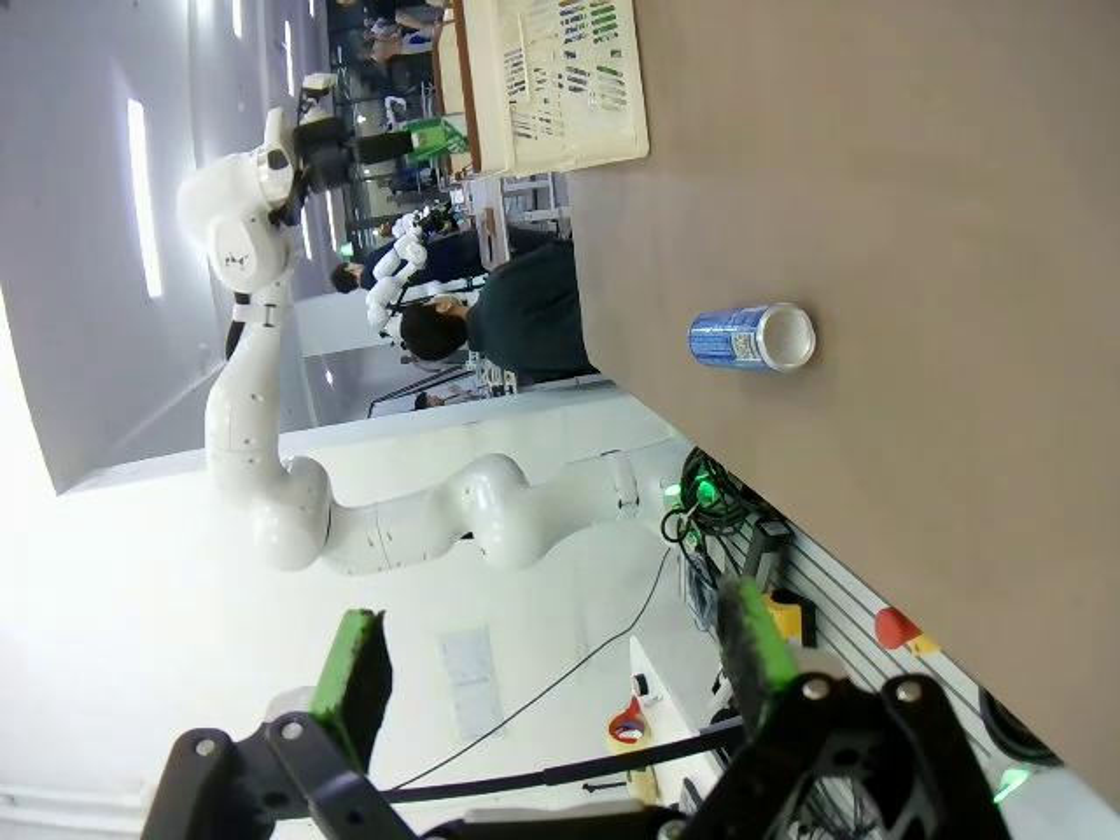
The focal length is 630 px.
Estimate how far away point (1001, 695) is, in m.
0.296
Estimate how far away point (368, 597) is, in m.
2.036
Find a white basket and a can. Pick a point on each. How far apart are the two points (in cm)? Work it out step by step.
White basket: at (569, 69), depth ≈ 62.2 cm
Can: at (772, 336), depth ≈ 46.5 cm
Offset in the image plane ≈ 36.4 cm
Depth offset = 62.2 − 46.5 = 15.7 cm
Distance = √(offset in the image plane² + depth offset²) = √(36.4² + 15.7²) = 39.6 cm
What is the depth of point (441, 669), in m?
2.198
